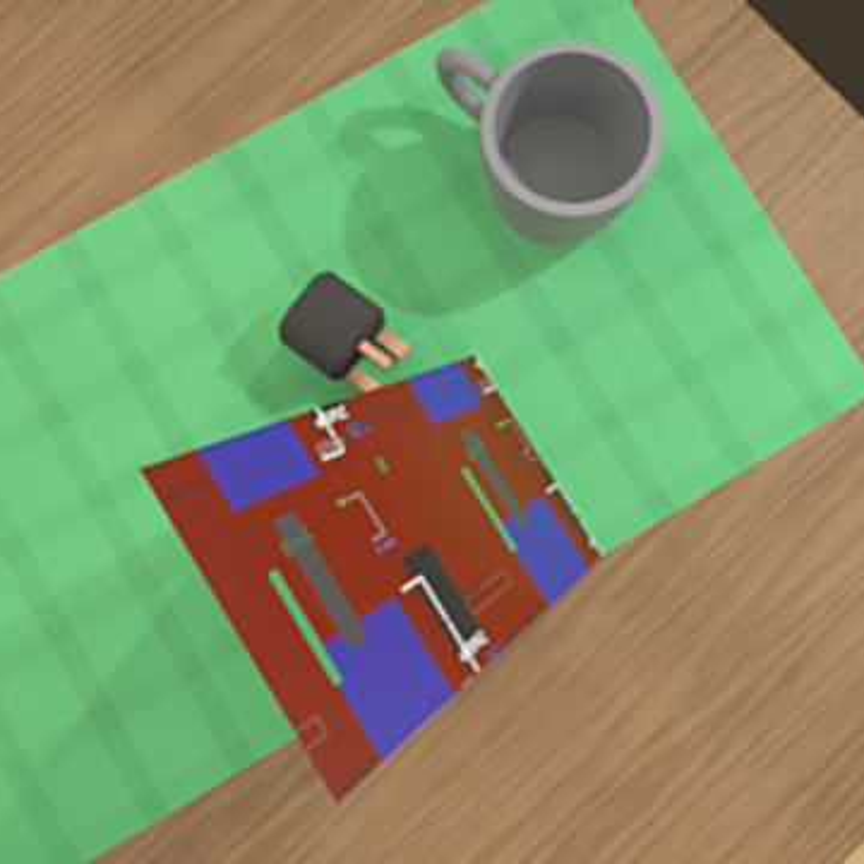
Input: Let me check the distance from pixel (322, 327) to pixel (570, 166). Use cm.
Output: 13.9
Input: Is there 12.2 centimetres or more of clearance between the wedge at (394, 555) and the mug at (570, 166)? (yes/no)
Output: no
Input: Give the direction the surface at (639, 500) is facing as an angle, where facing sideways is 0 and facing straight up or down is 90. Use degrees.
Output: 90
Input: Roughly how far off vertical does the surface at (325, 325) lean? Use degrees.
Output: 88
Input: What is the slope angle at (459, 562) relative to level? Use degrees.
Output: 54
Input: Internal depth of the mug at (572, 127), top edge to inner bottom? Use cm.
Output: 5.2
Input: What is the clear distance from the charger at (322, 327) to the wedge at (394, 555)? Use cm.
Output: 0.7
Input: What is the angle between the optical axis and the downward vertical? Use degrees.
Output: 6
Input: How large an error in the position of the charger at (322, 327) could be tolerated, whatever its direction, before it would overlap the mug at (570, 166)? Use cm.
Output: 6.7
